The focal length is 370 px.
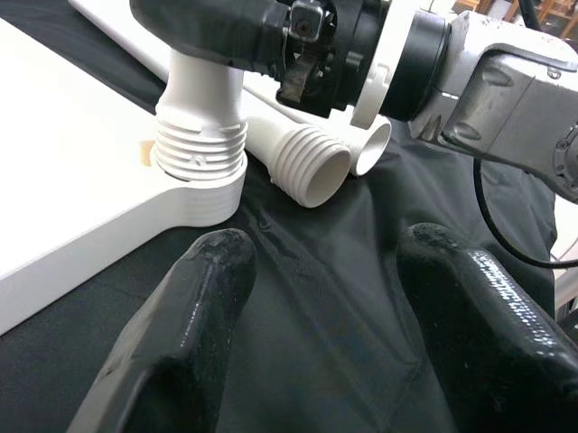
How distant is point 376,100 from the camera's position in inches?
5.70

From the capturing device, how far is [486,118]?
0.147m

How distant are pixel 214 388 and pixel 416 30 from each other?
0.137 m

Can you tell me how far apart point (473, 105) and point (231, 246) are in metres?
0.115

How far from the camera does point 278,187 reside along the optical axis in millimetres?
278

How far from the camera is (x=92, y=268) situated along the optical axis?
0.189 m

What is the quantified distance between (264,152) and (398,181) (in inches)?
4.85

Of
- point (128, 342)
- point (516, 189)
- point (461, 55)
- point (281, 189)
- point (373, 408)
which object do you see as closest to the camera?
point (128, 342)

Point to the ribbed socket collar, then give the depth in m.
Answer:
[200,144], 0.195 m

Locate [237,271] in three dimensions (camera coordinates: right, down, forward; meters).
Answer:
(-0.013, 0.013, 0.084)

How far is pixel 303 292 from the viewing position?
0.220m

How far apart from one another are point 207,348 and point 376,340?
162 millimetres

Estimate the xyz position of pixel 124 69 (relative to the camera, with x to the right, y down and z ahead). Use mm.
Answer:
(-141, -123, 311)

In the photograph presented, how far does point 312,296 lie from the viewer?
0.220 meters

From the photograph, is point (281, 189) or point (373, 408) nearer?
point (373, 408)

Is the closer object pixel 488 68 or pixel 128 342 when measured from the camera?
pixel 128 342

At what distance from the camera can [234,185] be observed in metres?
0.224

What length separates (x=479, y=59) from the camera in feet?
0.450
